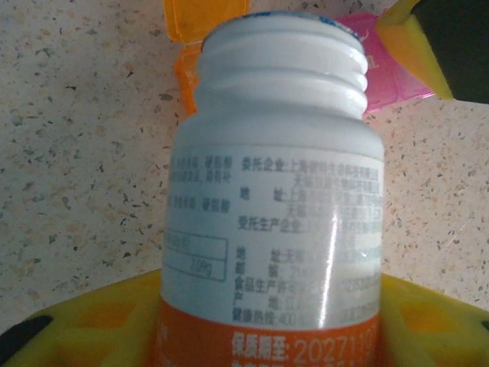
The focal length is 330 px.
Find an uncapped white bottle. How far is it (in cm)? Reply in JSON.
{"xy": [276, 180], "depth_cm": 5.4}
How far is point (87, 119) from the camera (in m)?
0.12
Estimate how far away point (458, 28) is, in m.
0.09
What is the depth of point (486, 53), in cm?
9.3
